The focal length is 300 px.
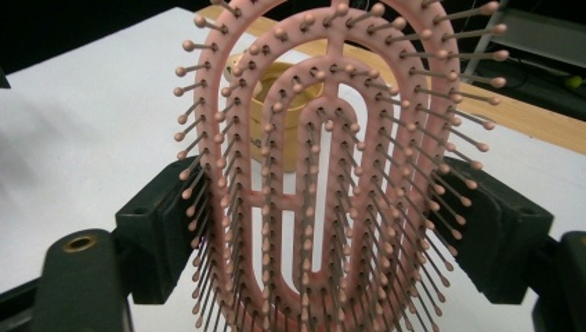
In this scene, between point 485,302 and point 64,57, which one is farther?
point 64,57

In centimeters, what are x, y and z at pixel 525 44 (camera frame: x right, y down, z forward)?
(104.5, -54.0, 133.5)

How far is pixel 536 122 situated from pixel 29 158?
0.575 meters

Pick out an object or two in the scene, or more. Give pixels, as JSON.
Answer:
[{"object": "pink hairbrush", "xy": [325, 172]}]

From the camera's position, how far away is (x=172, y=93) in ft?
1.247

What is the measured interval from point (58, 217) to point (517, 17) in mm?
1711

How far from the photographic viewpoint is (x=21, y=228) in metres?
0.252

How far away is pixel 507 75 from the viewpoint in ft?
5.473

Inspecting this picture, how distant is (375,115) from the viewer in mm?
80

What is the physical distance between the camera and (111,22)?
1.120 meters

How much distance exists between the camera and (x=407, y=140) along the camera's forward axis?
3.15 inches

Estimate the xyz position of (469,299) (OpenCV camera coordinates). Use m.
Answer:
(0.125, 0.095, 0.211)

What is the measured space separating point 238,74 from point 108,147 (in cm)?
30.0

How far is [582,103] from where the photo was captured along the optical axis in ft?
4.950

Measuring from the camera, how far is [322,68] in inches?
3.03

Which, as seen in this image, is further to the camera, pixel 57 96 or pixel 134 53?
pixel 134 53

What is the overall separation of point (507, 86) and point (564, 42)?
34.8 centimetres

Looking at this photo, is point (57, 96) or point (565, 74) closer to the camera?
point (57, 96)
